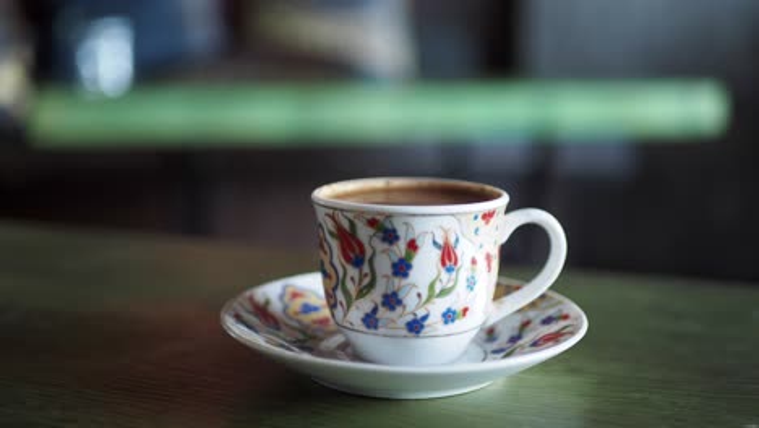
Input: Less than 11 in between the lens and pixel (333, 211)?
[A] Yes [B] No
Output: B
Input: Depth of the white ceramic cup at (422, 266) from the viewer?
[A] 33 in [B] 16 in
Output: B
Input: How distant is the white ceramic cup at (422, 266) from pixel (355, 218)?
[A] 5 in [B] 1 in [C] 2 in [D] 10 in
Output: B
Input: Could you tell me how far apart pixel (391, 255) and pixel (333, 211) really are?
[A] 3 in [B] 6 in [C] 2 in [D] 1 in
Output: D
Input: Tell me how far into the scene pixel (355, 218) sits, measured from the camera.
[A] 16 in [B] 76 in [C] 35 in [D] 164 in
Output: A
Input: What distance separates pixel (463, 269) from the camera?
[A] 10 in [B] 16 in [C] 4 in [D] 6 in
Output: B
